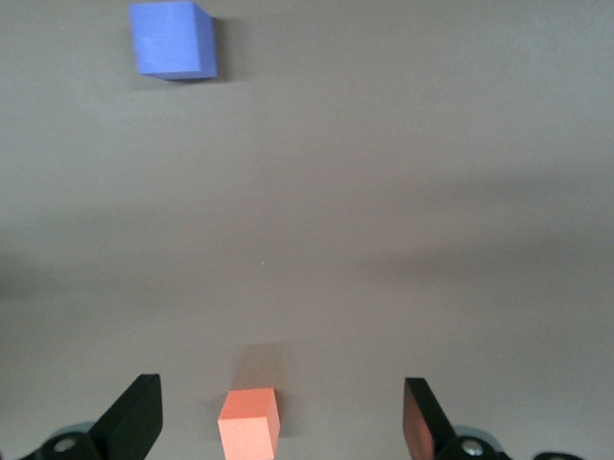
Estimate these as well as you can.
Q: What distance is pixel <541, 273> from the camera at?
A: ~48.4 centimeters
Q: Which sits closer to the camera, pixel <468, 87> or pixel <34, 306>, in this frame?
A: pixel <468, 87>
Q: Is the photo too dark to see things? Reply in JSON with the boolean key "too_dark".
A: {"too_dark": false}
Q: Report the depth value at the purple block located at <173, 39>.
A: ~38.1 centimeters
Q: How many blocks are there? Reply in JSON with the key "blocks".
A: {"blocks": 2}
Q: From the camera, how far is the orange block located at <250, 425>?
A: ~49.2 centimeters
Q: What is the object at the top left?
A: It is a blue block.
